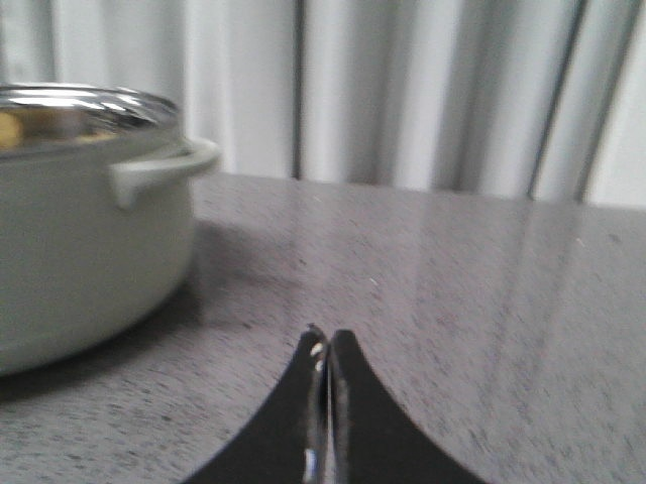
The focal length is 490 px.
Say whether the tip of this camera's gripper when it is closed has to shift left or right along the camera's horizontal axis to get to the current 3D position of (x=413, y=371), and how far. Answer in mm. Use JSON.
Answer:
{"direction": "right", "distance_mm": 52}

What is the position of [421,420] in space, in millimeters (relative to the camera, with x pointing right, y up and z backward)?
(51, -102, -266)

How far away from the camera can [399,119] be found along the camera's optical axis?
63.3 centimetres

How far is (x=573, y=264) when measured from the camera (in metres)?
0.446

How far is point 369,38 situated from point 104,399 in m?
0.485

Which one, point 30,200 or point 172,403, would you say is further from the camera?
point 172,403

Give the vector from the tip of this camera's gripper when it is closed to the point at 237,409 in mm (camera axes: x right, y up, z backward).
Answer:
(-48, -64, -148)

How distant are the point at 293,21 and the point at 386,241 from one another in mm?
295

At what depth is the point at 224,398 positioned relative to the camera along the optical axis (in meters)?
0.273

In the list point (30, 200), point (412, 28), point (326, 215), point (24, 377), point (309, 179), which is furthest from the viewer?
point (309, 179)

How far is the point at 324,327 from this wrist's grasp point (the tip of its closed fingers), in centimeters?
22.6

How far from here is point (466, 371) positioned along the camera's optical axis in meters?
0.306

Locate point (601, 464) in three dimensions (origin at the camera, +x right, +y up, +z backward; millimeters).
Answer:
(135, -114, -244)

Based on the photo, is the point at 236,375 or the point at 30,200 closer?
the point at 30,200

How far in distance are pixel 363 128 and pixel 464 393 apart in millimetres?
417

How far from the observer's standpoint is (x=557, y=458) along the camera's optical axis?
9.74 inches

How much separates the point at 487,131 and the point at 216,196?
344 mm

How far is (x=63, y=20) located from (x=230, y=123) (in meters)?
0.243

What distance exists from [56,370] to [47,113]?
0.235 metres

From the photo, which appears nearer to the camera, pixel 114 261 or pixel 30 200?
pixel 30 200

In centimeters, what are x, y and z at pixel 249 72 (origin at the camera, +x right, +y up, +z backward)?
(-9.3, 19.3, -60.0)

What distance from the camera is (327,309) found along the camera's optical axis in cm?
36.2

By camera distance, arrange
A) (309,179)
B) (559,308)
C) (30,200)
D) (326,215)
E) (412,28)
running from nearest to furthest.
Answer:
(30,200) < (559,308) < (326,215) < (412,28) < (309,179)

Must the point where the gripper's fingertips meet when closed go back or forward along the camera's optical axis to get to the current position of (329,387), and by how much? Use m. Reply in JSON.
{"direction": "back", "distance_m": 0.021}

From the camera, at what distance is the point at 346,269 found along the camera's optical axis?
0.420 metres

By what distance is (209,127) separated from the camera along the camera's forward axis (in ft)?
2.131

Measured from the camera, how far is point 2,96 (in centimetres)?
40.9
